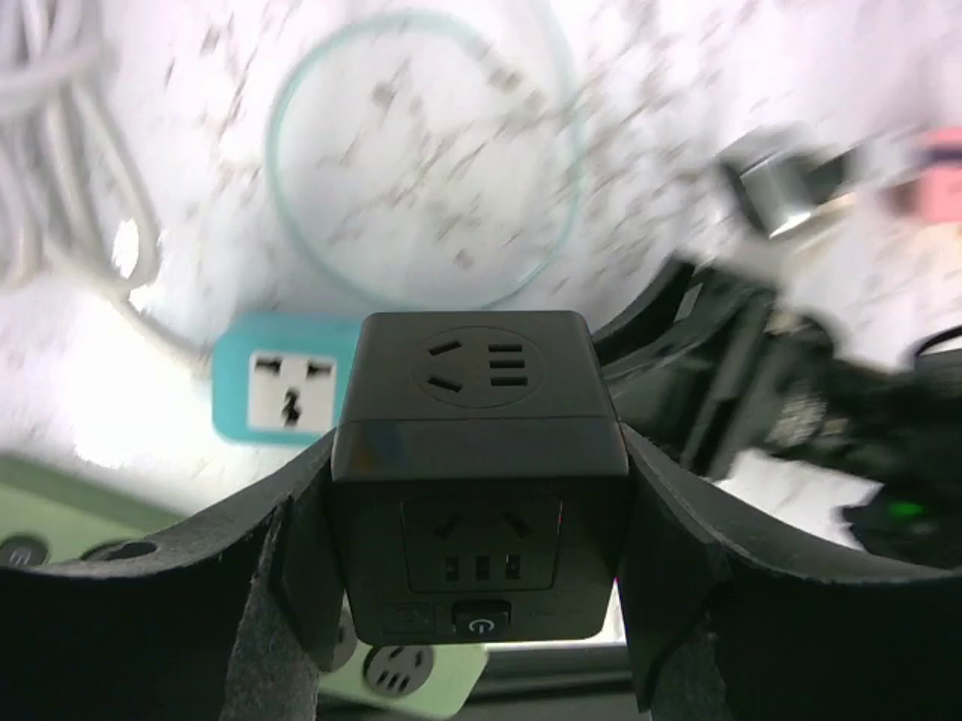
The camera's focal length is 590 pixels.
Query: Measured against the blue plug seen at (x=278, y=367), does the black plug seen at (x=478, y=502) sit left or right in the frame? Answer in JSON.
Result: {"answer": "right"}
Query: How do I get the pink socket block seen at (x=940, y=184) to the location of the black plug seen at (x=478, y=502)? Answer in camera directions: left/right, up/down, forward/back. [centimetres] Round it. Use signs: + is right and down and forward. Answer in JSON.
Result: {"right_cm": -29, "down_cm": 14, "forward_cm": -26}
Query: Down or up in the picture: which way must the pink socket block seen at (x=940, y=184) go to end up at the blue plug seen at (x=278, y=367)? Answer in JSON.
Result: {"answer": "down"}
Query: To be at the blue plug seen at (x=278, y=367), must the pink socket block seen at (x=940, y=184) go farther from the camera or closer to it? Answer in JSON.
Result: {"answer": "closer"}
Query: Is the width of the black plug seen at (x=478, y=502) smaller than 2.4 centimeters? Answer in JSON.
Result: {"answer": false}
